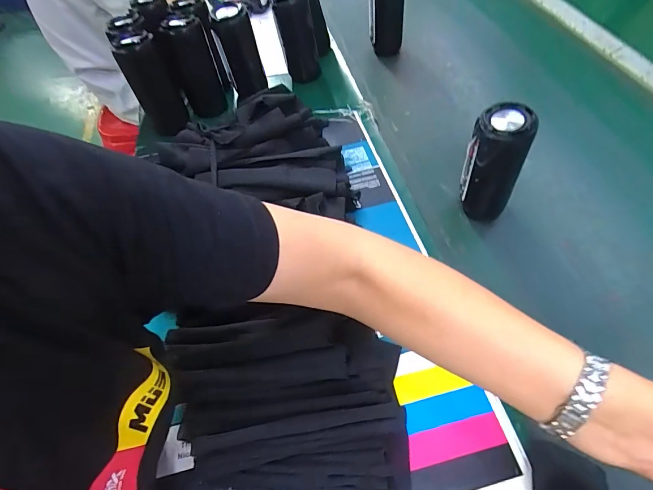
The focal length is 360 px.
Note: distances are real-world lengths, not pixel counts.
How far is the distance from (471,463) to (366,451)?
0.100 m

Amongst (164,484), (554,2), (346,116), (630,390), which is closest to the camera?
(630,390)

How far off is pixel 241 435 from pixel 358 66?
658 millimetres

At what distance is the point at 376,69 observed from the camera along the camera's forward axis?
705 millimetres

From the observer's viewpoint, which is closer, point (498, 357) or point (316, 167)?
point (498, 357)

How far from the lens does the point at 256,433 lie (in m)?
0.302

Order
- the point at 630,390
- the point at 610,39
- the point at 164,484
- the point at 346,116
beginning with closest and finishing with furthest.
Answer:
the point at 630,390 < the point at 164,484 < the point at 346,116 < the point at 610,39

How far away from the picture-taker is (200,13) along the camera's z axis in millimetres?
520

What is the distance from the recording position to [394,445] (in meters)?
0.305

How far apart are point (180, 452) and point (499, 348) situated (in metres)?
0.299

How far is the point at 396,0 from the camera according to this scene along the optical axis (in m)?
0.637

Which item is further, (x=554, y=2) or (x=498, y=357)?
(x=554, y=2)

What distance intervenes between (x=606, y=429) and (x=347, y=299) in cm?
18.6

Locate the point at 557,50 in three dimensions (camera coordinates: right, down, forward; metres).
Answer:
(0.451, -0.381, 0.710)

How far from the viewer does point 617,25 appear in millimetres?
970

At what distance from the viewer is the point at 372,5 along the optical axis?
648mm

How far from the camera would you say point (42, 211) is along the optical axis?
15.2 centimetres

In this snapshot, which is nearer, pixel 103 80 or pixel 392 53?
pixel 392 53

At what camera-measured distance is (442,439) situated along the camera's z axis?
0.338 metres

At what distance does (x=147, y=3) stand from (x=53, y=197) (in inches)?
21.01

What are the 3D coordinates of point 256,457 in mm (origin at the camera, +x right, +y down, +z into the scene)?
(-59, 179, 306)

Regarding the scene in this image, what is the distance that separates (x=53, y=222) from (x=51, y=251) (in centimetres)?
1.3

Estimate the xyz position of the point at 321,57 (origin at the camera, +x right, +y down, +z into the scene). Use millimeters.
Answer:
(-10, -384, 746)
